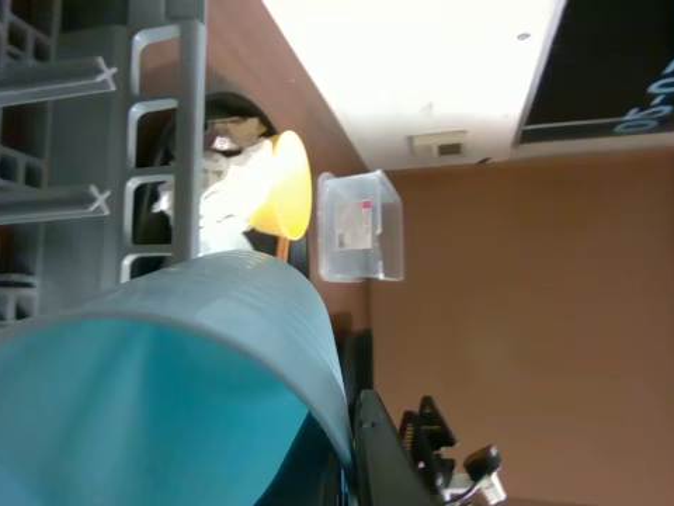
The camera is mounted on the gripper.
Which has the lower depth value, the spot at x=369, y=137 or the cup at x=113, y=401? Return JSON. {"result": "cup at x=113, y=401"}
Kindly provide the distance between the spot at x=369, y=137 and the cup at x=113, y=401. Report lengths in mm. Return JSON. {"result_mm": 968}
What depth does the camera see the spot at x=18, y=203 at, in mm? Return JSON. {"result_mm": 188}
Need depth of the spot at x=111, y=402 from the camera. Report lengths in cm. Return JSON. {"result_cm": 10.8}
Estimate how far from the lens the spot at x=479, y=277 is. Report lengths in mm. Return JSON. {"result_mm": 1141}
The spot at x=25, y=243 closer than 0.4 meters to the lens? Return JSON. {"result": true}
